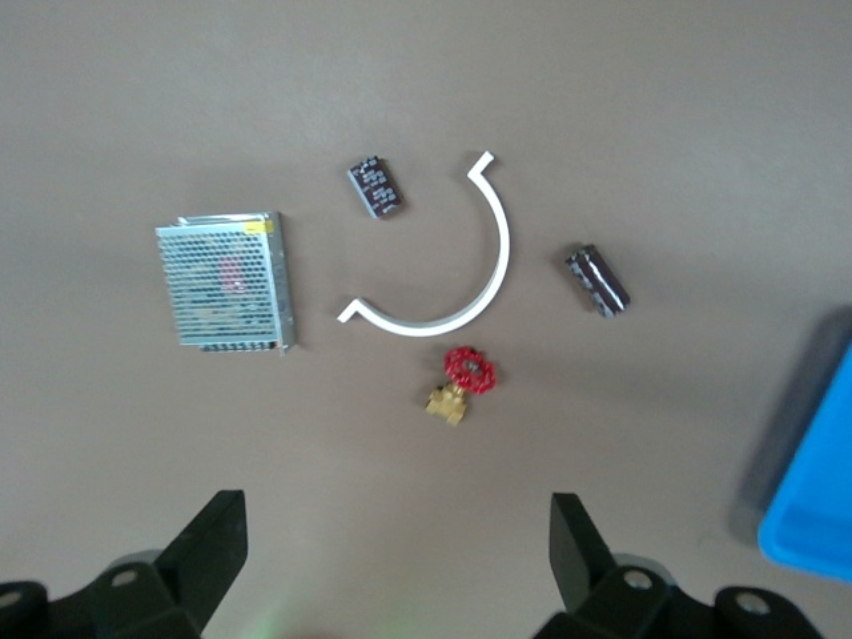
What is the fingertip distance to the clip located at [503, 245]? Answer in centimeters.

~31.9 cm.

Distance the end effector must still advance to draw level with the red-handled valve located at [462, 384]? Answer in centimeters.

~29.5 cm.

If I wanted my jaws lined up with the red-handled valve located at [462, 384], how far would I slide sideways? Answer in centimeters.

3.9 cm right.

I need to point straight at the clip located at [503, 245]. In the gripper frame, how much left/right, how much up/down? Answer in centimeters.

7.3 cm right, 10.6 cm up.

